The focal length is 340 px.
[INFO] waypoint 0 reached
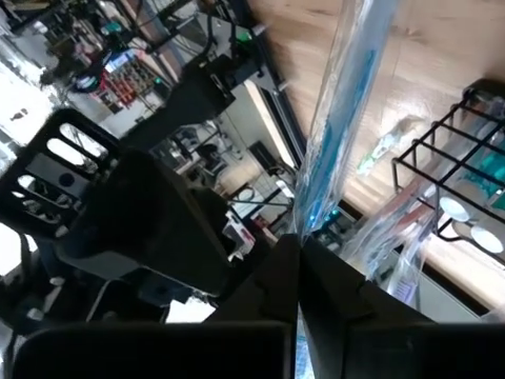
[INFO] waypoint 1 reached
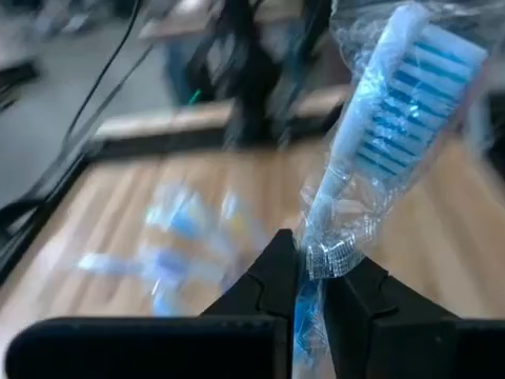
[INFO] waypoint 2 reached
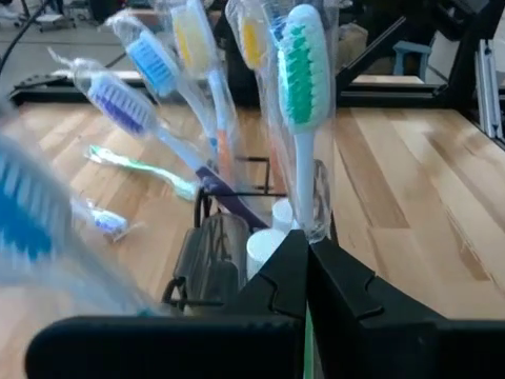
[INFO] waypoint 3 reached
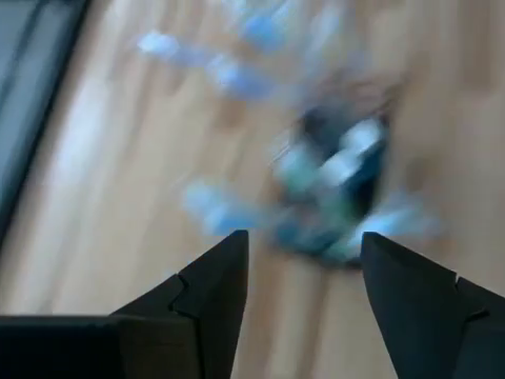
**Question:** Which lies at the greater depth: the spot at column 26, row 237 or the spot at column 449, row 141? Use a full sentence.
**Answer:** Of the pair the spot at column 26, row 237 and the spot at column 449, row 141, the one farther out is the spot at column 26, row 237.

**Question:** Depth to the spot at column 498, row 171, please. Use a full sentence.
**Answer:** The spot at column 498, row 171 has a depth from the camera of 12.7 inches.

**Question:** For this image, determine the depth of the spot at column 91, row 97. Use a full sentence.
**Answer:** In this image, the depth of the spot at column 91, row 97 is roughly 18.7 inches.

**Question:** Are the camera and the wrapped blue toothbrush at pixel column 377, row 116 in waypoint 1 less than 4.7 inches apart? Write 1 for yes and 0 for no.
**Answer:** 1

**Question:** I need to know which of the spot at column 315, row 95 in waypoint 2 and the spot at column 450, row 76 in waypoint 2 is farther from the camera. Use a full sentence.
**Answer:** Given the spot at column 315, row 95 in waypoint 2 and the spot at column 450, row 76 in waypoint 2, the farther one from the lens is the spot at column 450, row 76 in waypoint 2.

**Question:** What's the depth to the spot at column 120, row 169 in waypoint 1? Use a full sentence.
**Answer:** The spot at column 120, row 169 in waypoint 1 is at a depth of 27.3 inches.

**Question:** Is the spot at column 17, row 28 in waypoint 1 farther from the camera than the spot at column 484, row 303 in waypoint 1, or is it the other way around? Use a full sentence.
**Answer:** Of the spot at column 17, row 28 in waypoint 1 and the spot at column 484, row 303 in waypoint 1, the camera is farther from the spot at column 17, row 28 in waypoint 1.

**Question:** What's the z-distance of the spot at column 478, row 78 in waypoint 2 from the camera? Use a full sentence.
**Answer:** The distance from the camera to the spot at column 478, row 78 in waypoint 2 is 19.7 inches.

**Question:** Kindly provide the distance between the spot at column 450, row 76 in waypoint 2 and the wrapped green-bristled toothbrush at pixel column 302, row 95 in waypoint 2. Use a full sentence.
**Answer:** The Euclidean distance from the spot at column 450, row 76 in waypoint 2 to the wrapped green-bristled toothbrush at pixel column 302, row 95 in waypoint 2 measures 22.3 inches.

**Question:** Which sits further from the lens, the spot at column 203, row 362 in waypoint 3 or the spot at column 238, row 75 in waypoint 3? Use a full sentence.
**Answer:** Checking the spot at column 238, row 75 in waypoint 3 against the spot at column 203, row 362 in waypoint 3, the farther from the camera turns out to be the spot at column 238, row 75 in waypoint 3.

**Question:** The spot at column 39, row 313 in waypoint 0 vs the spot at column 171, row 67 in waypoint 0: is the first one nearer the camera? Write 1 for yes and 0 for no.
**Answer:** 1

